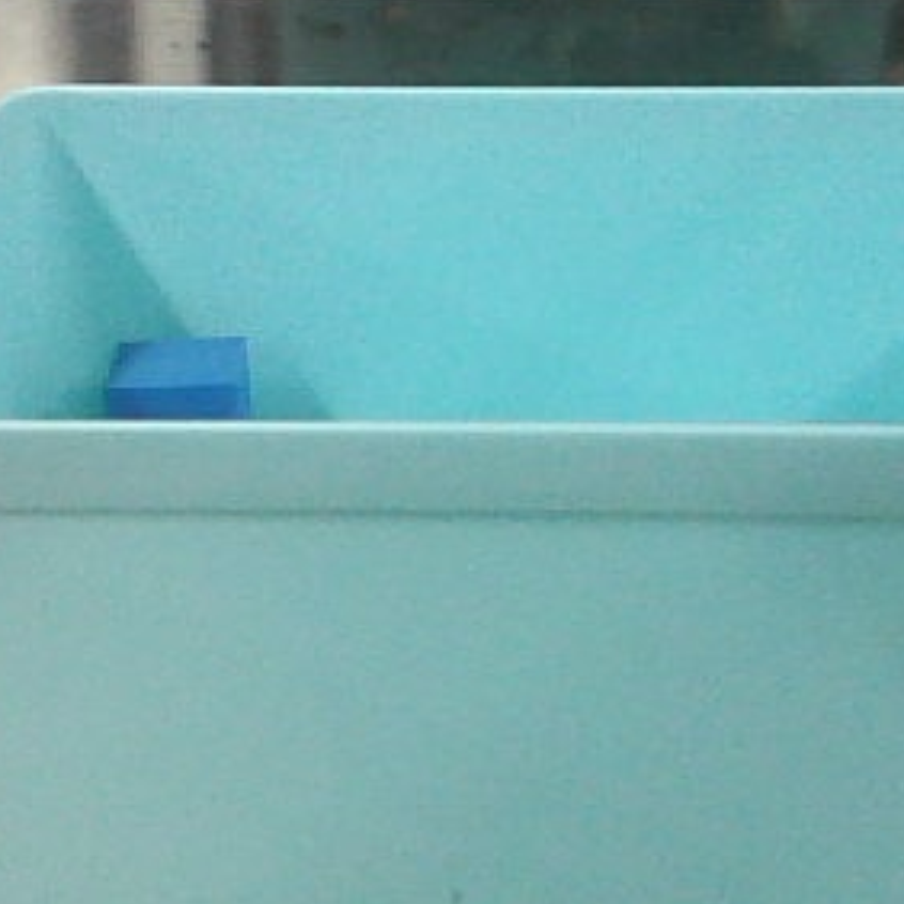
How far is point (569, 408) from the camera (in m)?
0.464
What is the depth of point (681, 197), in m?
0.441
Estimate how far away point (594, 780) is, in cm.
24.8
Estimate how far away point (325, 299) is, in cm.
45.6
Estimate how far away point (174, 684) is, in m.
0.242
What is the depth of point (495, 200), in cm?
44.6
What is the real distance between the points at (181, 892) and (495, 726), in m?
0.061
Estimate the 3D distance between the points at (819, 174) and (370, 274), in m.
0.129
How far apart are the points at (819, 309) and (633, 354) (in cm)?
5.4
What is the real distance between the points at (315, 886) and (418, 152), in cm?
24.2
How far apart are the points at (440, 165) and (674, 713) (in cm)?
24.0
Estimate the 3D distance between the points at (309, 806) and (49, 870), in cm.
4.6
